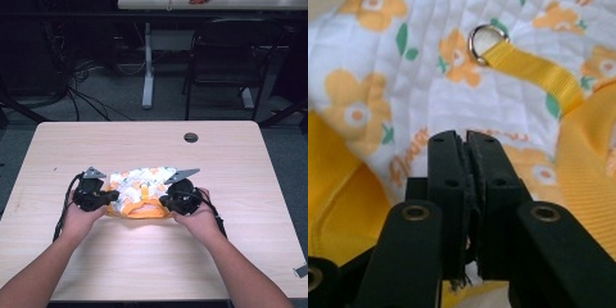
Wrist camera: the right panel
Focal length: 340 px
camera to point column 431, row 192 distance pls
Around 0.075 m
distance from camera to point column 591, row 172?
Around 0.138 m
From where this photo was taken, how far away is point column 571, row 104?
Around 0.157 m
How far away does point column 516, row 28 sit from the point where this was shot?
Around 0.187 m
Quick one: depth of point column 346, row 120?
Around 0.111 m
